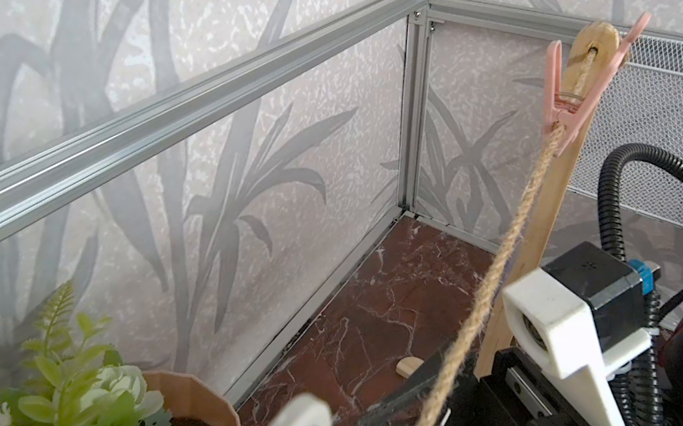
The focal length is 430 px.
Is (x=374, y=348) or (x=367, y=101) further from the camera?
(x=367, y=101)

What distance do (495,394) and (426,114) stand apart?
2.032 feet

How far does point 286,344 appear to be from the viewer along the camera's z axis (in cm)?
67.3

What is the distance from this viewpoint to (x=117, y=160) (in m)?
0.336

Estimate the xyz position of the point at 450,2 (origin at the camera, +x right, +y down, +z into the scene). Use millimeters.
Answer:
(168, -303, 650)

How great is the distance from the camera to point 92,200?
37.2 centimetres

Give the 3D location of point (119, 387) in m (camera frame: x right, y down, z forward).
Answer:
(-0.146, 0.107, 0.296)

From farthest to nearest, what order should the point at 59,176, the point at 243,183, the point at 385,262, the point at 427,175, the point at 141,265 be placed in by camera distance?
the point at 427,175
the point at 385,262
the point at 243,183
the point at 141,265
the point at 59,176

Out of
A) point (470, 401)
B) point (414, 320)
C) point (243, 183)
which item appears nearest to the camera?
point (470, 401)

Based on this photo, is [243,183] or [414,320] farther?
[414,320]

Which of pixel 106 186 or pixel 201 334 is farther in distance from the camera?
pixel 201 334

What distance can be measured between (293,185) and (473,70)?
355mm

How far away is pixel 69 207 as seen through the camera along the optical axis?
359 mm

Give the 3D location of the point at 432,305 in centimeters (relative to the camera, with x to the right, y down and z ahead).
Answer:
(14.8, 13.9, 69.7)

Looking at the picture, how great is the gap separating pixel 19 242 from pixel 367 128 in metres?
0.500

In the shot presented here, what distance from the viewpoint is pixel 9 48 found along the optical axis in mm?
289

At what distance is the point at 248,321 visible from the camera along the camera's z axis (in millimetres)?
621

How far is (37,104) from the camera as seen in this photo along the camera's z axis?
313 millimetres

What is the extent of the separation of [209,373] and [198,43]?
39.2cm

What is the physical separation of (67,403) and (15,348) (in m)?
0.138

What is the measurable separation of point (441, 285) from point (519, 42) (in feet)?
1.254

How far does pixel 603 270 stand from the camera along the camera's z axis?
0.555 ft

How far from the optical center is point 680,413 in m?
0.216
